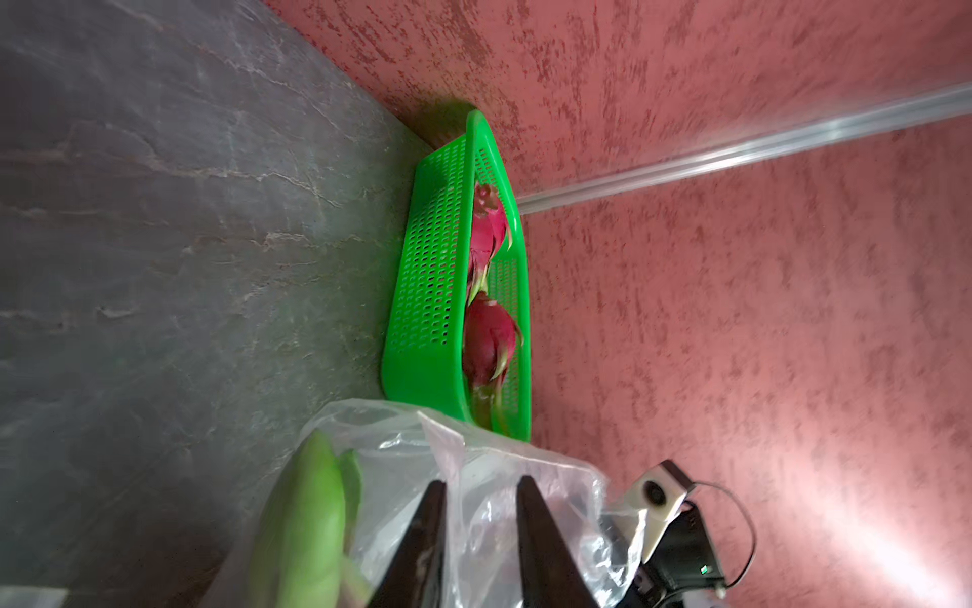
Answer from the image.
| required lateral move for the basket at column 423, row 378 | left |
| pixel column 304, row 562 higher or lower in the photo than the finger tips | lower |
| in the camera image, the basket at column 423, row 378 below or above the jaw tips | above |
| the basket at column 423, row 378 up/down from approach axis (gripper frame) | down: 0.10 m |
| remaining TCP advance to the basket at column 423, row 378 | 0.17 m |
